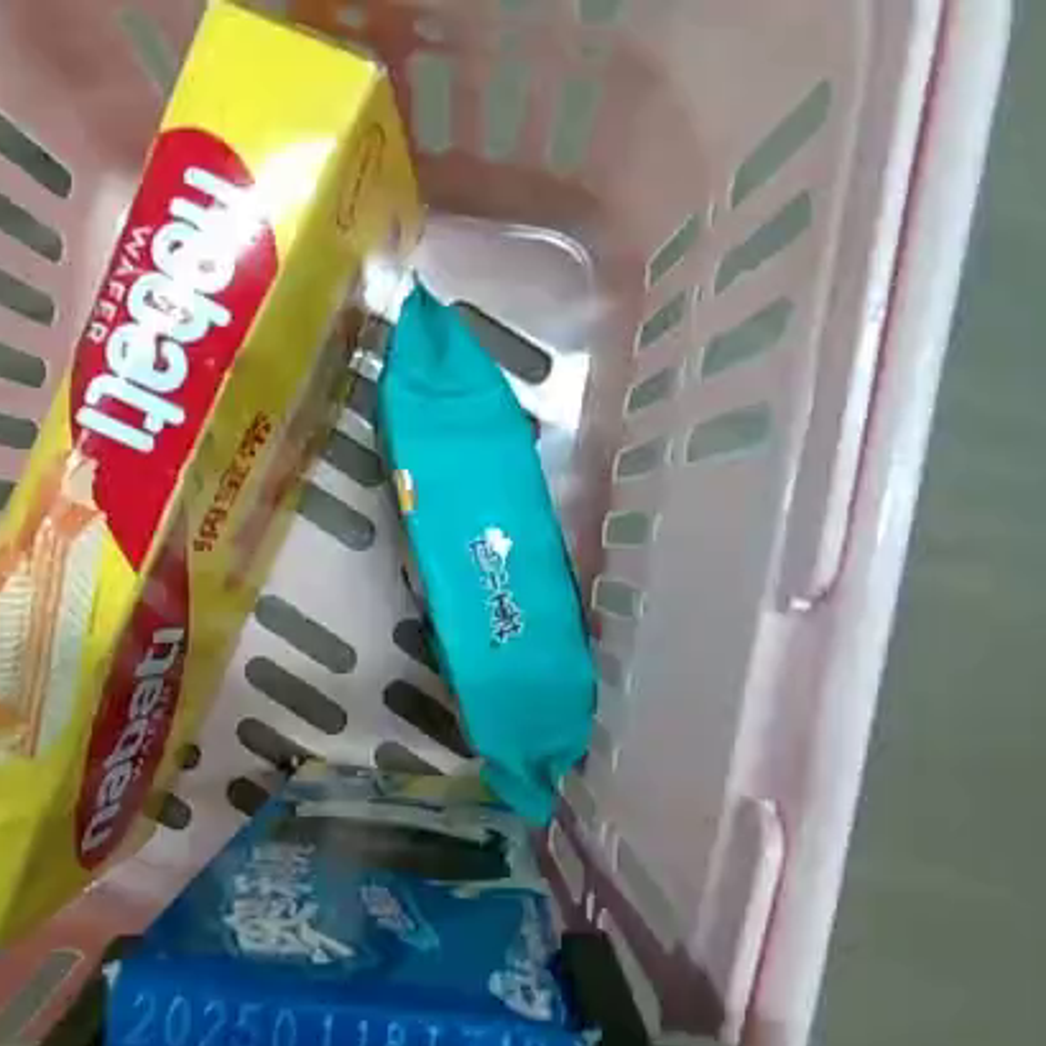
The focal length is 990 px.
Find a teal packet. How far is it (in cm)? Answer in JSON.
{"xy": [483, 600], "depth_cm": 24.2}
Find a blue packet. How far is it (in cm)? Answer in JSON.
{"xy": [343, 1024], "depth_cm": 11.5}
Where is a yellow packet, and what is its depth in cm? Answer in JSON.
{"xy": [149, 460], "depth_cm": 19.2}
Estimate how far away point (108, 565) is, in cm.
19.5
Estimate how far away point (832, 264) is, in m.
0.141
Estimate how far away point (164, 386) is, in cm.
19.0
